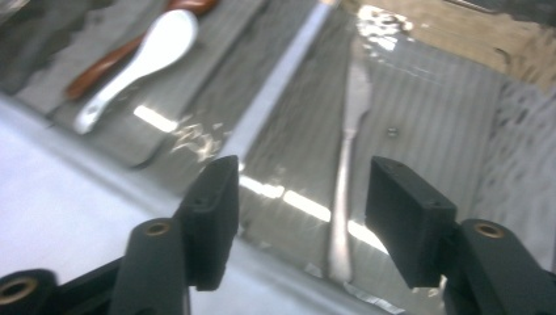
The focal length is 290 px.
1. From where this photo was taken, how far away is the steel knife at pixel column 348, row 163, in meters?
Approx. 0.226 m.
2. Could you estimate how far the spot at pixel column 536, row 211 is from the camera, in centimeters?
Approx. 15.3 cm.
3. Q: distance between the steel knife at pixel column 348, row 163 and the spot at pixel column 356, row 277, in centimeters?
Approx. 8.4 cm.
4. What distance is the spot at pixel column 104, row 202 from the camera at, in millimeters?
Approx. 221 mm.
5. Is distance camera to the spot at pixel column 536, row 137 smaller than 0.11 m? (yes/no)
No.
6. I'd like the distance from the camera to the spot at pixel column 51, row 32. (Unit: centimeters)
Approx. 27.9 cm.
